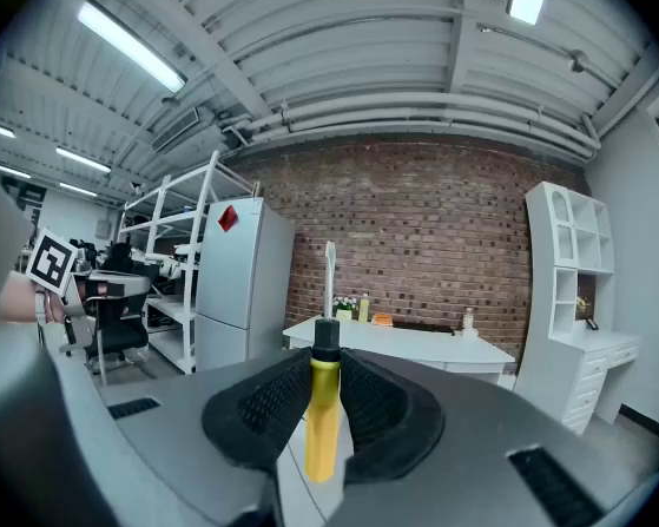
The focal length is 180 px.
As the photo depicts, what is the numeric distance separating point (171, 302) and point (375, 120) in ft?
8.72

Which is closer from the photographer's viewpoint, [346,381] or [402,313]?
[346,381]

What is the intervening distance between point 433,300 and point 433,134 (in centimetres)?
153.4

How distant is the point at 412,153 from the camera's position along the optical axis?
141.1 centimetres

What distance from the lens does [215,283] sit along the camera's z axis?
110.9cm

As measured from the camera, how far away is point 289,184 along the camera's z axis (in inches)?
69.36

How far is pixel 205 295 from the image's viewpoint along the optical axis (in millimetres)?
1127

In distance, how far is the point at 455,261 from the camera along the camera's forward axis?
4.034 ft

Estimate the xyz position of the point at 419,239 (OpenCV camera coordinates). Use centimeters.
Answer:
(71.5, -18.9, 133.4)

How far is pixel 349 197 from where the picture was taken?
1.54 m

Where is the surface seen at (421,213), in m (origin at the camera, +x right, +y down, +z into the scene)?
(0.753, -0.407, 1.345)

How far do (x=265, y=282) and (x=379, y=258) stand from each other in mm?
890

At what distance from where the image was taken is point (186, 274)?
1145mm

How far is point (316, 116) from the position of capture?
149.6 cm

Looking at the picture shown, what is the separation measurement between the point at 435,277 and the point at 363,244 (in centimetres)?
63.2

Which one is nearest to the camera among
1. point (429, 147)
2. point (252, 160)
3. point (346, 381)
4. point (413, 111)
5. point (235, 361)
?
point (346, 381)

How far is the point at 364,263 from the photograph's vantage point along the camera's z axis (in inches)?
56.85

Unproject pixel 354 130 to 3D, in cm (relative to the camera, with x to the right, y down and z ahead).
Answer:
(25.5, -135.9, 156.7)

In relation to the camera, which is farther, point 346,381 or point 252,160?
point 252,160

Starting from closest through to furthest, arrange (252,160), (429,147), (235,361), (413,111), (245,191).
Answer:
(235,361)
(413,111)
(429,147)
(245,191)
(252,160)

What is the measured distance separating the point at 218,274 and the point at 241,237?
0.31m

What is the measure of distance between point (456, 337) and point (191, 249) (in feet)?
6.56

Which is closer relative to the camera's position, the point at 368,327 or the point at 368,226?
the point at 368,327
